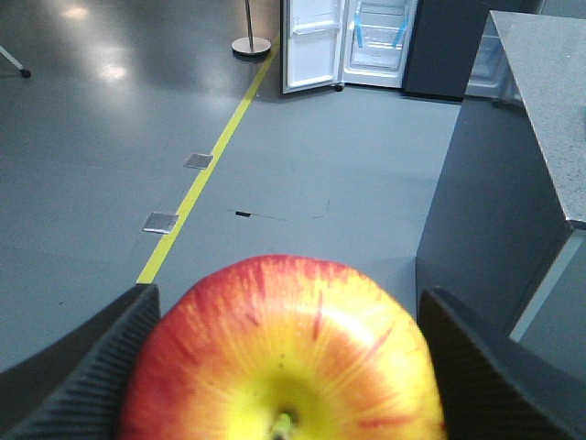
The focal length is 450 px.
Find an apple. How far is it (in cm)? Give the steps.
Location: (285, 352)
Opposite edges: (144, 347), (427, 347)
Size in the image = 427 − 144 = 283 px
True size ≈ 5.9 cm
Distance from the camera = focal length × true size / size in the image = 450 × 5.9 / 283 = 9.4 cm
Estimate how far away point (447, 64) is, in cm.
251.8
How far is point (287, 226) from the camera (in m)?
1.858
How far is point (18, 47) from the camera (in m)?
3.150
